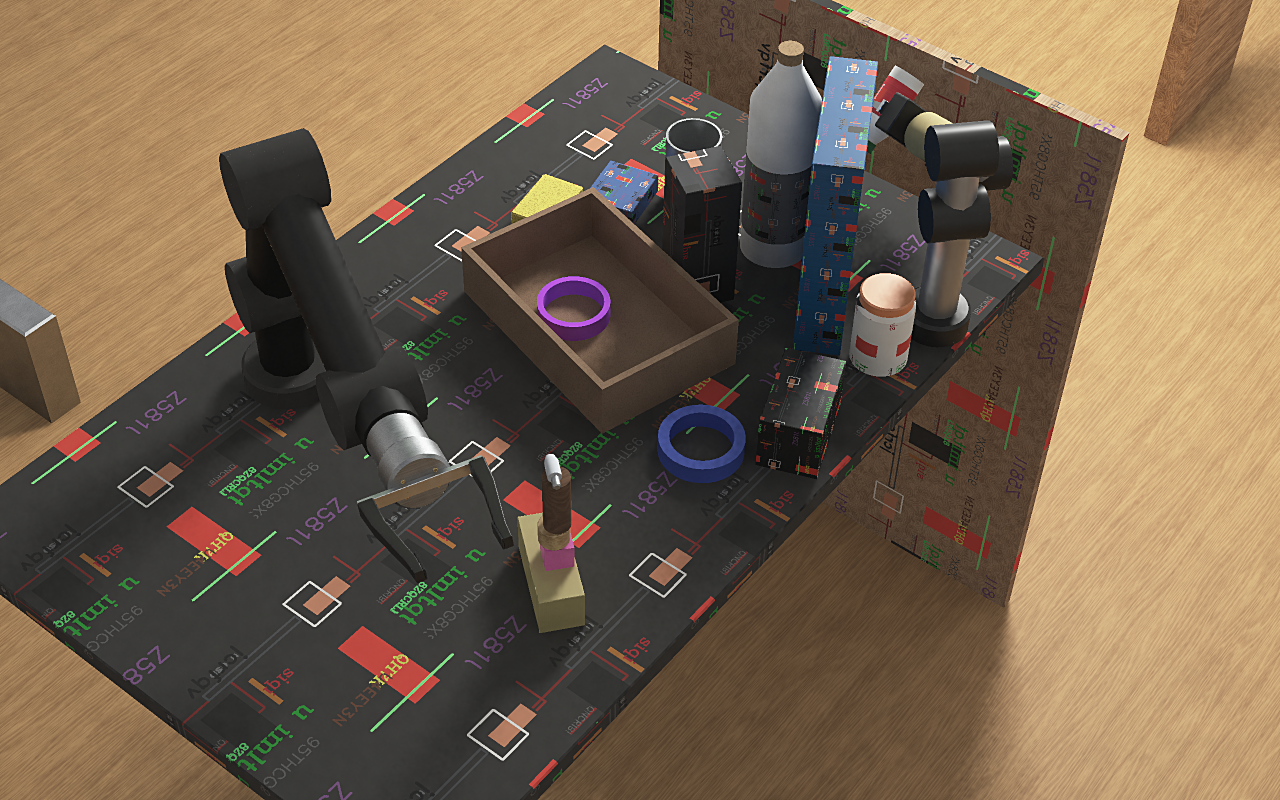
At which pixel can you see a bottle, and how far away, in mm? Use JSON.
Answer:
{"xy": [779, 161], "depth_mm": 2306}

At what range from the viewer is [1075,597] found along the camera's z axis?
3189 mm

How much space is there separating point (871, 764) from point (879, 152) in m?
0.952

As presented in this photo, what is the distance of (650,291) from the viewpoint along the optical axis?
2.394m

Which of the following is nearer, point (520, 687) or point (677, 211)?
point (520, 687)

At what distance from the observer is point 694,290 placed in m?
2.299

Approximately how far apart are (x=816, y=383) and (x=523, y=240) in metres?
0.446

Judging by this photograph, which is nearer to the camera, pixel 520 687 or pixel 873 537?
pixel 520 687

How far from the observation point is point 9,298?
332.2 centimetres

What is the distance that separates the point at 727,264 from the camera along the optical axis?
92.16 inches

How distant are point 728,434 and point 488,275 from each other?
0.357 metres

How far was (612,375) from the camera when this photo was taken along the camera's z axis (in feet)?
7.515

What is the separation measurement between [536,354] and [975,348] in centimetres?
84.6

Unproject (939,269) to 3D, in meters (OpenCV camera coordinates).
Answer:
(0.358, -0.156, 2.265)

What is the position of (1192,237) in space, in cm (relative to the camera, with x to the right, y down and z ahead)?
(111.7, -32.9, 382.8)

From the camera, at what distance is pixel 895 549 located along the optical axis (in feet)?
10.677

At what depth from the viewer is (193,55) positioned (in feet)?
13.770

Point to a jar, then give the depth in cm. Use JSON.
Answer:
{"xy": [883, 325], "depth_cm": 223.1}

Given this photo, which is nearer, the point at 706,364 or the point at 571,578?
the point at 571,578
